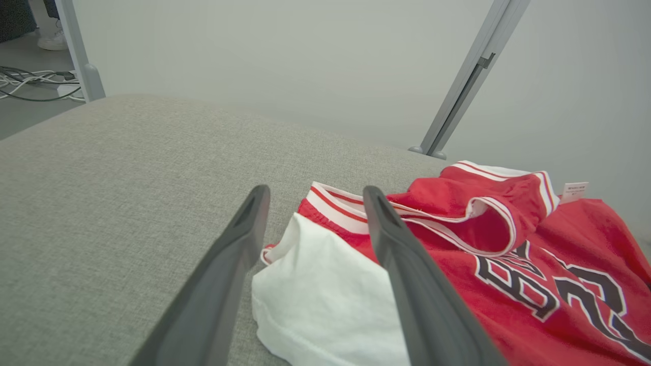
1. Does the spot at x=256, y=121 appear deeper in the image than the white sleeve located at x=325, y=299?
yep
2. For the spot at x=110, y=107 and the spot at x=364, y=21, whose distance to the camera is larger?
spot at x=364, y=21
3. Measure how far the white sleeve located at x=325, y=299 and the spot at x=348, y=74 are from each other. Report lengths in cm.
56.1
4. is the spot at x=438, y=46 nearer to camera compared to the spot at x=393, y=232
nope
5. Between the spot at x=364, y=21 and the spot at x=567, y=36, what's the distance? Report lengths in cm.
42.2
6. Is the spot at x=567, y=36 out past 80 centimetres from the camera?
nope
7. For this image, is the spot at x=348, y=74 less than 31 centimetres away from the camera?
nope
8. From the spot at x=110, y=107, how far is the spot at x=256, y=121? Report lengths in cm.
19.9
